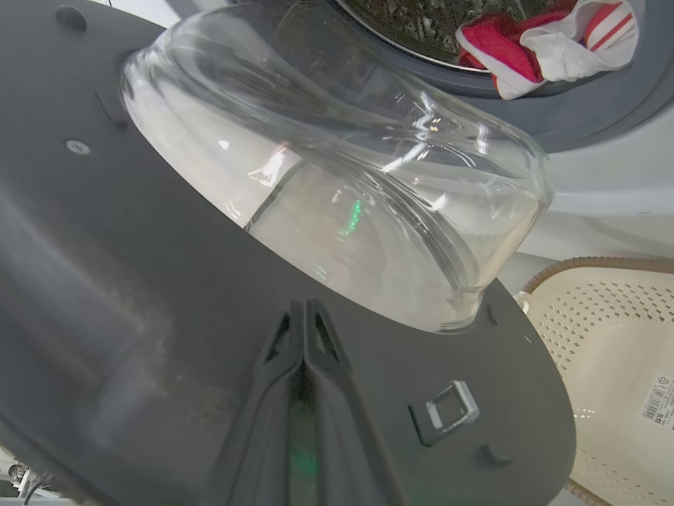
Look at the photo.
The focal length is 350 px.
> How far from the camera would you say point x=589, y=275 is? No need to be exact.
0.43 meters.
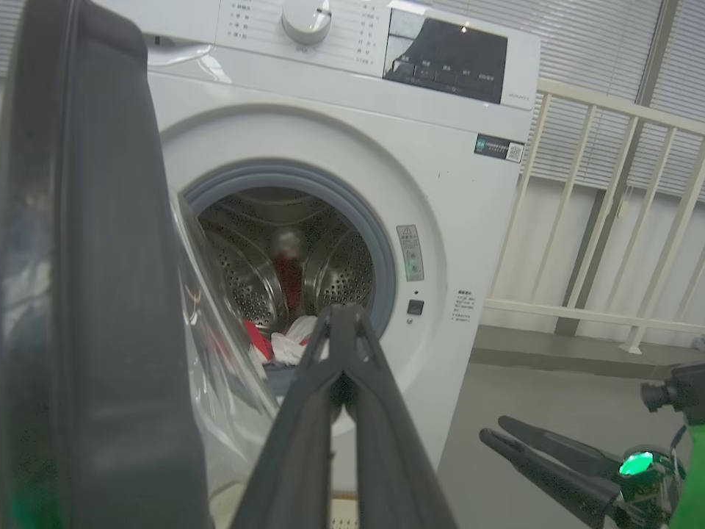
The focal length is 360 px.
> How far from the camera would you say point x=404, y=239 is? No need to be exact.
0.49 meters.
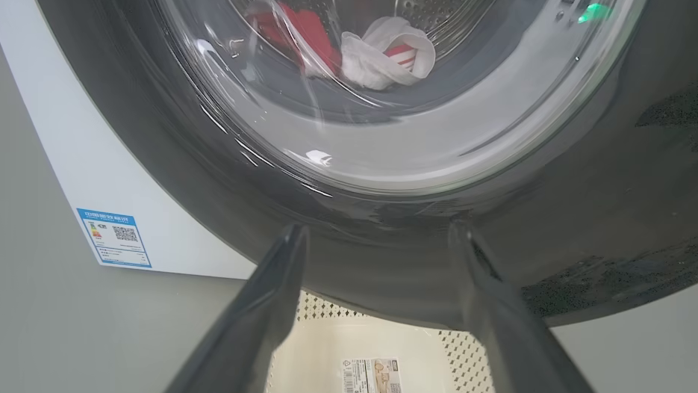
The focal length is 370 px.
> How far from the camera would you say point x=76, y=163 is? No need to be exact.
0.42 meters.
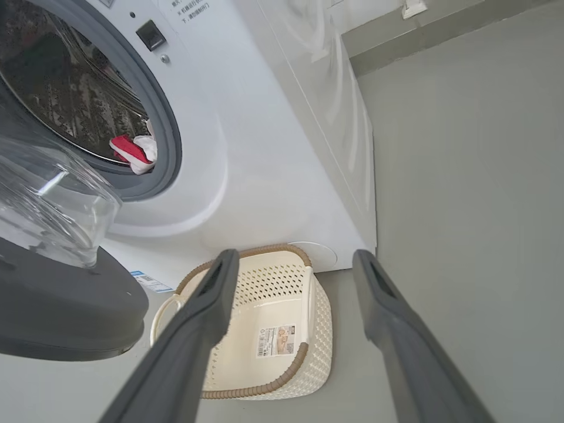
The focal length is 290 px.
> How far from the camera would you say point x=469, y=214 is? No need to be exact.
0.48 meters.
